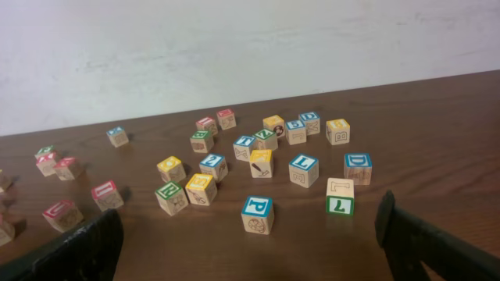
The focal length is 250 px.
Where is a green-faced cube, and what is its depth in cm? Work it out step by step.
Location: (170, 194)
Opposite edges: (163, 186), (180, 209)
Span in the image = sqrt((180 - 163)**2 + (209 - 186)**2) = 29 px
Physical span ~ 3.9 cm
Depth = focal length * physical span / span in the image = 250 * 3.9 / 29 = 33.6 cm
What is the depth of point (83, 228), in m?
0.076
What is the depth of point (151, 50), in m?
0.568
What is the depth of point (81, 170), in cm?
46.8
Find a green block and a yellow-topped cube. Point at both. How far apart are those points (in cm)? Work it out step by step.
Green block: pixel (339, 204), depth ~ 29.0 cm
Yellow-topped cube: pixel (261, 158), depth ~ 36.5 cm
Gap across the image ~ 9.7 cm
Depth gap = 36.5 - 29.0 = 7.5 cm
Total distance = sqrt(gap across the image**2 + depth gap**2) = sqrt(9.7**2 + 7.5**2) = 12.3 cm
